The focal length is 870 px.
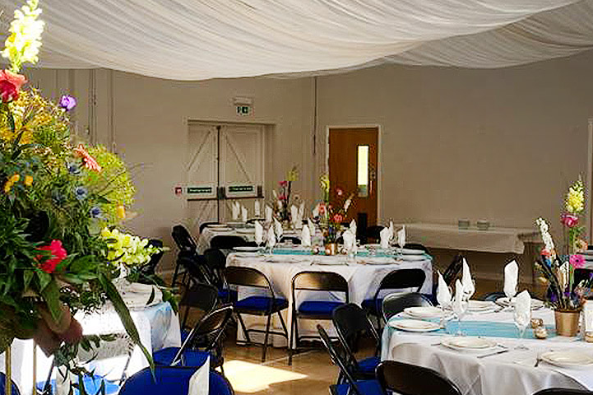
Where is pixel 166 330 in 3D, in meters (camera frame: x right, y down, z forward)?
(-0.92, 0.94, 6.17)

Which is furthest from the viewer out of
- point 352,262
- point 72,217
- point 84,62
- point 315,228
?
point 315,228

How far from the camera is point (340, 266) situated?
817 cm

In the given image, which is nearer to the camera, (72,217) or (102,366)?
(72,217)

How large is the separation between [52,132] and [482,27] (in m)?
4.24

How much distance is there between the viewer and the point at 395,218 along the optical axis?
1451 centimetres

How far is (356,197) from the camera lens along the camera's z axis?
15217mm

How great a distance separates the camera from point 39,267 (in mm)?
2049

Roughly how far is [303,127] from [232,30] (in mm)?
10026

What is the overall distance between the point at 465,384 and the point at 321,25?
244cm

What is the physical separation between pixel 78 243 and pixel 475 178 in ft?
38.9

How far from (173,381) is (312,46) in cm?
320

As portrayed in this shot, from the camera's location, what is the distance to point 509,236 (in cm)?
1239

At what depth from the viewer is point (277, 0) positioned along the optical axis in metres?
5.04

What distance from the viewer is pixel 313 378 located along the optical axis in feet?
23.9

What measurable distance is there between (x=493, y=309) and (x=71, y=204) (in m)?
4.08

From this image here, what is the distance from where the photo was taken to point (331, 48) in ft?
21.4

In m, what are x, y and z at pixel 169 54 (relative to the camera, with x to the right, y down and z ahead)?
(-0.94, -1.05, 6.46)

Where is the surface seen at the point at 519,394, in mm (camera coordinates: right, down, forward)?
(1098, 970, 4284)

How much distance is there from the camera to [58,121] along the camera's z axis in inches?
90.7

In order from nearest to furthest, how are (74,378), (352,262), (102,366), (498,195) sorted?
(74,378) → (102,366) → (352,262) → (498,195)

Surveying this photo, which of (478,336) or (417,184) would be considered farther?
(417,184)

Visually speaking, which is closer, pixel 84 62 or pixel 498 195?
pixel 84 62
